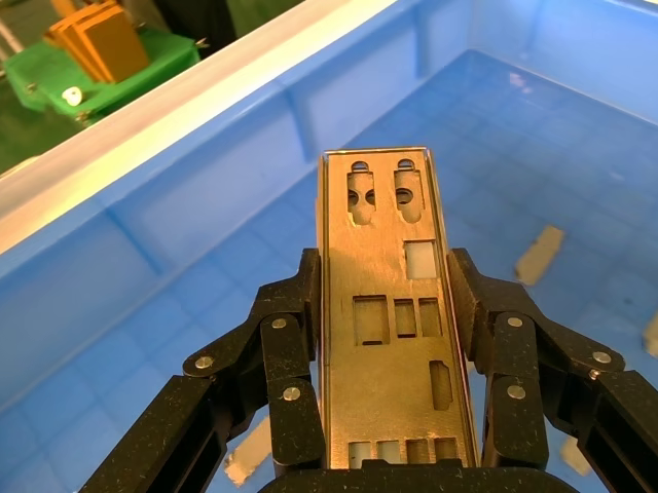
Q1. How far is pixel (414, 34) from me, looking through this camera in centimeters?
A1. 31.3 cm

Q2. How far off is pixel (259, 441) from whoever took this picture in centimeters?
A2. 21.0 cm

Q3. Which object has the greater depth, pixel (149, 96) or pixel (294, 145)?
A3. Pixel (149, 96)

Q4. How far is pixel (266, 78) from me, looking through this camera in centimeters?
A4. 32.0 cm

